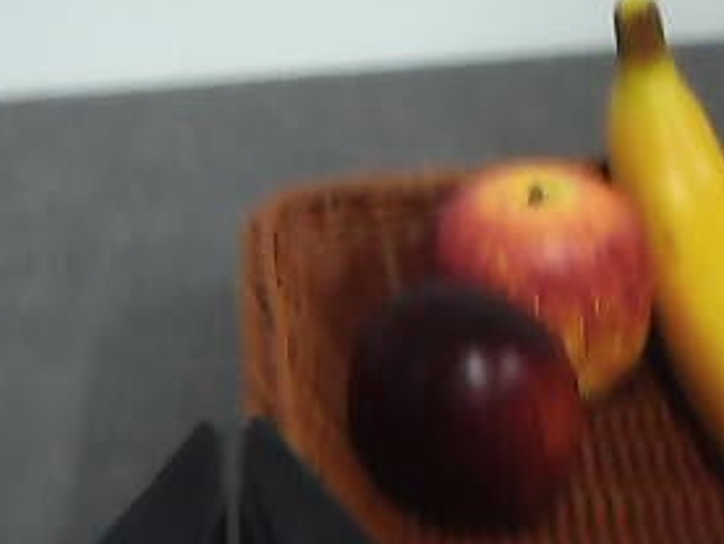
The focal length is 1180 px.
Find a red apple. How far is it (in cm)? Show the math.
Location: (542, 234)
Edges: (469, 179), (646, 330)
Size in the image = sqrt((646 - 469)**2 + (330 - 179)**2) = 233 px
Physical size ~ 7.0 cm
Distance from the camera = focal length * physical size / size in the image = 1180 * 7.0 / 233 = 35.5 cm
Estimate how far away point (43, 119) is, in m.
0.717
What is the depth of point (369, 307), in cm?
42.8
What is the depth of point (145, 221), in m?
0.561
